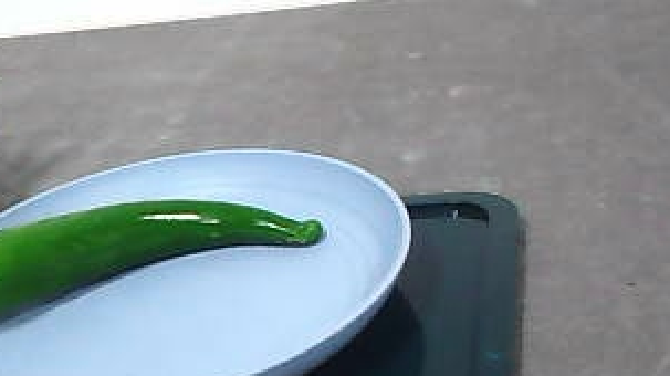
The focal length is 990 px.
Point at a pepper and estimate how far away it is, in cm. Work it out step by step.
Location: (105, 248)
Edges: (92, 209), (110, 280)
Span in the image = √((110 - 92)² + (280 - 209)²) = 73 px
True span ≈ 3.1 cm
Distance from the camera = focal length × true span / span in the image = 990 × 3.1 / 73 = 42.0 cm
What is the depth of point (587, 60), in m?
0.55
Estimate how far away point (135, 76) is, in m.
0.67
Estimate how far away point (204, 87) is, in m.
0.63
